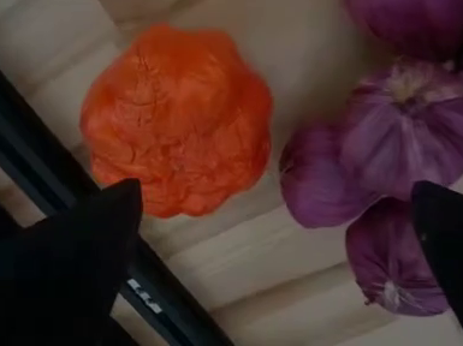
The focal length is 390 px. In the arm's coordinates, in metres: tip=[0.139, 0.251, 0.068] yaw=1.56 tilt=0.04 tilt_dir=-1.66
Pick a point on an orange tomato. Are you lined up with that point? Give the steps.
Orange tomato: pixel (177, 118)
Spot straight below the gripper: (277, 113)
Offset right in the picture ≈ -0.035 m
Offset up in the picture ≈ 0.017 m
Picture right, in the arm's axes = (cos(yaw), sin(yaw)) = (cos(1.56), sin(1.56)) = (0.011, 1.000)
Picture up, in the arm's axes = (-sin(yaw), cos(yaw)) = (-1.000, 0.011)
Move = offset right · picture right + offset up · picture up = -0.035 · (0.011, 1.000) + 0.017 · (-1.000, 0.011) = (-0.017, -0.035) m
Goal = tip + move = (0.139, 0.251) + (-0.017, -0.035) = (0.122, 0.216) m
Length of the move = √((-0.017)² + (-0.035)²) = 0.039 m
Lined up (within 0.02 m)? 0.039 ≥ 0.02, so no
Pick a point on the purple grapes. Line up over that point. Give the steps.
Purple grapes: pixel (427, 70)
Spot straight below the gripper: (277, 113)
Offset right in the picture ≈ 0.052 m
Offset up in the picture ≈ 0.030 m
Picture right, in the arm's axes = (cos(yaw), sin(yaw)) = (cos(1.56), sin(1.56)) = (0.011, 1.000)
Picture up, in the arm's axes = (-sin(yaw), cos(yaw)) = (-1.000, 0.011)
Move = offset right · picture right + offset up · picture up = 0.052 · (0.011, 1.000) + 0.030 · (-1.000, 0.011) = (-0.029, 0.052) m
Goal = tip + move = (0.139, 0.251) + (-0.029, 0.052) = (0.110, 0.303) m
Length of the move = √((-0.029)² + 0.052²) = 0.060 m
Already lined up (within 0.02 m)? 0.060 ≥ 0.02, so no
